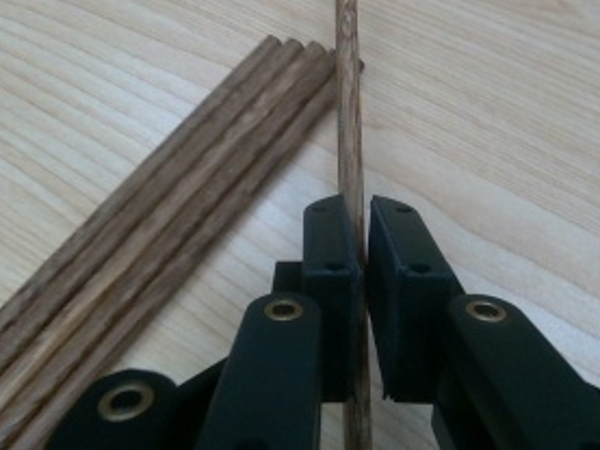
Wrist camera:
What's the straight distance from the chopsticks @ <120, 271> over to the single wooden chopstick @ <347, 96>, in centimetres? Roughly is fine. 8
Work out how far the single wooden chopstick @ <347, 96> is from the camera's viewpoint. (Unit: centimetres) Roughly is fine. 13
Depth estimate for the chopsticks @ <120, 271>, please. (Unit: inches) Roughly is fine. 5
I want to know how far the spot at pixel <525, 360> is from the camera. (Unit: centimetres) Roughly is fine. 6
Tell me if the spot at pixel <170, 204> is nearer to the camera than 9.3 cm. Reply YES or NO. NO
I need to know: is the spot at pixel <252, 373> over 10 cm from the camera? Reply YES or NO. NO
